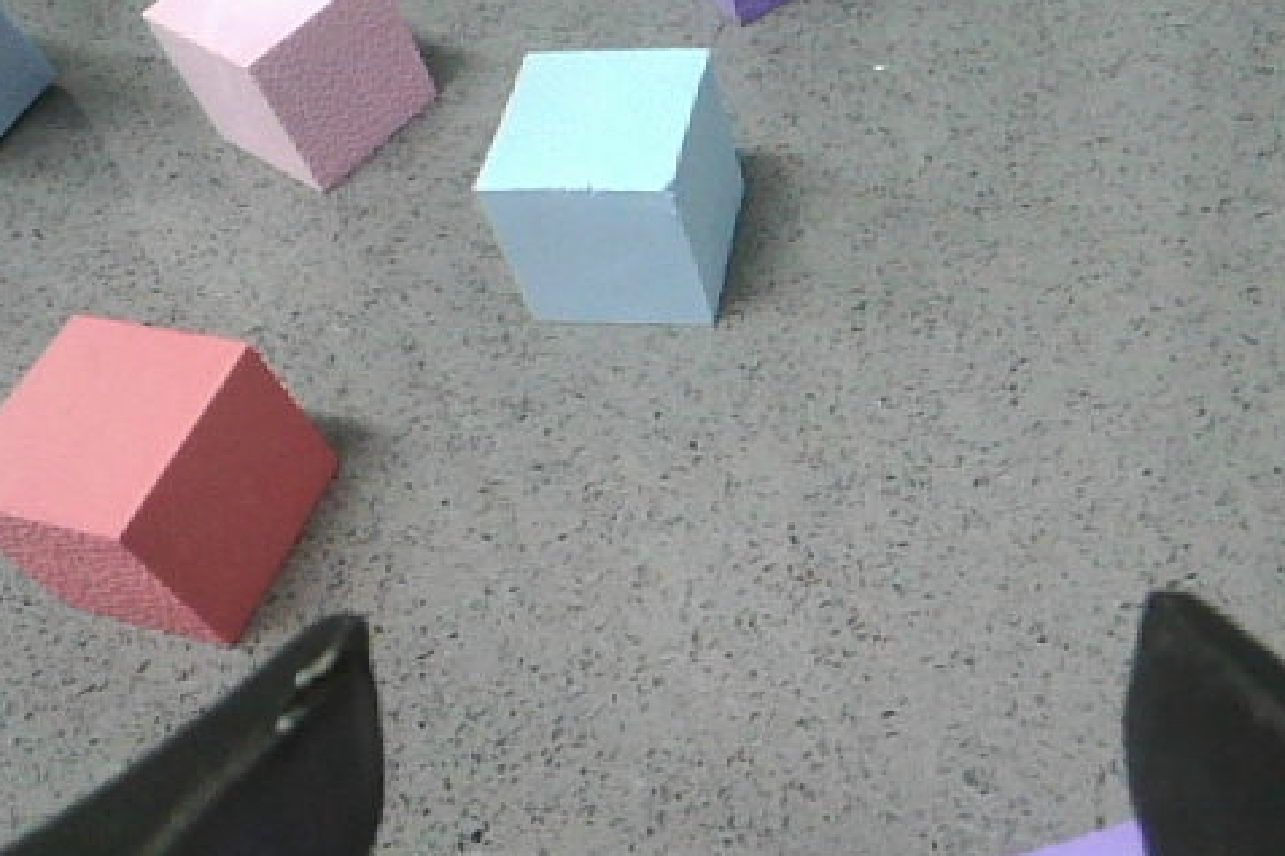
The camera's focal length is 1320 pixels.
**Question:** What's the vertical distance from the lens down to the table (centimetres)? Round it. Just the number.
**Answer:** 31

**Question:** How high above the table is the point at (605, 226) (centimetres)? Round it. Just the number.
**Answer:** 5

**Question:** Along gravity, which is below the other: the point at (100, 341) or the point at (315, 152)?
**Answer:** point at (315, 152)

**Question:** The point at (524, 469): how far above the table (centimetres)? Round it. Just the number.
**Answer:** 0

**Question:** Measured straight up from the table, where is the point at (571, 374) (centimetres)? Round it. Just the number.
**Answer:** 0

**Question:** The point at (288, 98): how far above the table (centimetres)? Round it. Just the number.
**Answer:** 4

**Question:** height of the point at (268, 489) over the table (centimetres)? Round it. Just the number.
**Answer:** 2

